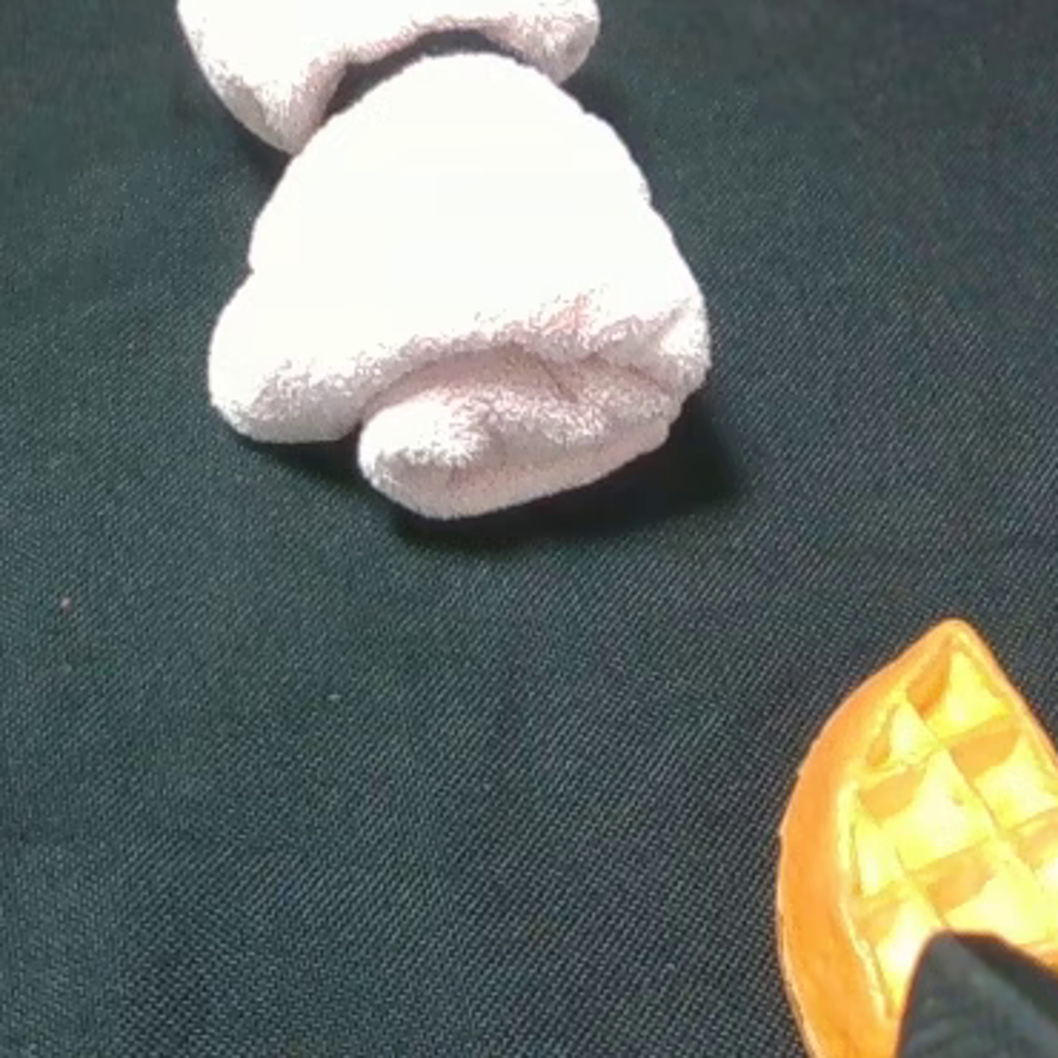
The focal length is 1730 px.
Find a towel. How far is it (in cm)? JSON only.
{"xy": [467, 293], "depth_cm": 36.1}
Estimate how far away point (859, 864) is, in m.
0.334
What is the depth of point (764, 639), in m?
0.385
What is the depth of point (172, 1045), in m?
0.340
